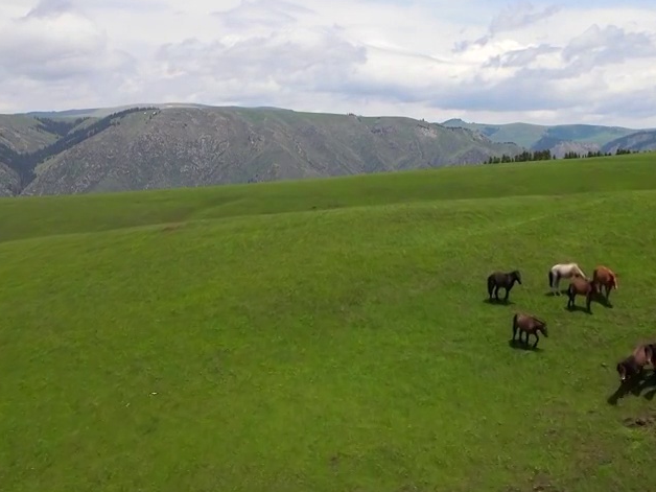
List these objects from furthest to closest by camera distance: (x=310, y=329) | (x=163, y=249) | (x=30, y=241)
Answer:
(x=30, y=241)
(x=163, y=249)
(x=310, y=329)

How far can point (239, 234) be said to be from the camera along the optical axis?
5549cm

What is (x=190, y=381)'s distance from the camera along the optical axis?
35250 millimetres

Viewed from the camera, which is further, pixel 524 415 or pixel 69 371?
pixel 69 371

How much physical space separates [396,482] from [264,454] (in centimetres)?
590

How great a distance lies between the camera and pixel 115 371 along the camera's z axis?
37797mm

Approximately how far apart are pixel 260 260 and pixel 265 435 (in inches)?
800

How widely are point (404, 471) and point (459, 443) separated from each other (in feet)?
8.49

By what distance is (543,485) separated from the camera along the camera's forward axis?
24368 millimetres

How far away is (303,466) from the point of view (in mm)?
27851

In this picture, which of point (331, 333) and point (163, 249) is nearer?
point (331, 333)

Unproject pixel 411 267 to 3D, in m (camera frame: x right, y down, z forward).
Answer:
(5.47, 1.41, 42.55)

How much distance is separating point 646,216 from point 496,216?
11.6 meters

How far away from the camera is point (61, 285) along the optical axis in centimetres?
5160

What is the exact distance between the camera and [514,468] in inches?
1002

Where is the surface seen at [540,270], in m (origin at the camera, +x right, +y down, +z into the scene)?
(13.21, 1.53, 39.74)

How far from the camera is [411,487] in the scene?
25.8 m

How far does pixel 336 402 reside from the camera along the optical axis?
3121 centimetres

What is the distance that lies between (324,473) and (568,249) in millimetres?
23113

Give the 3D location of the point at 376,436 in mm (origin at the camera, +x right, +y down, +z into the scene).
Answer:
(2191, 8026, 28692)

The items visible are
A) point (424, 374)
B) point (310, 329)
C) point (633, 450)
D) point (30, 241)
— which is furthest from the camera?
point (30, 241)

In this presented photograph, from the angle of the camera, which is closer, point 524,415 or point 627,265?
point 524,415

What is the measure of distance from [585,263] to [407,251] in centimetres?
1192
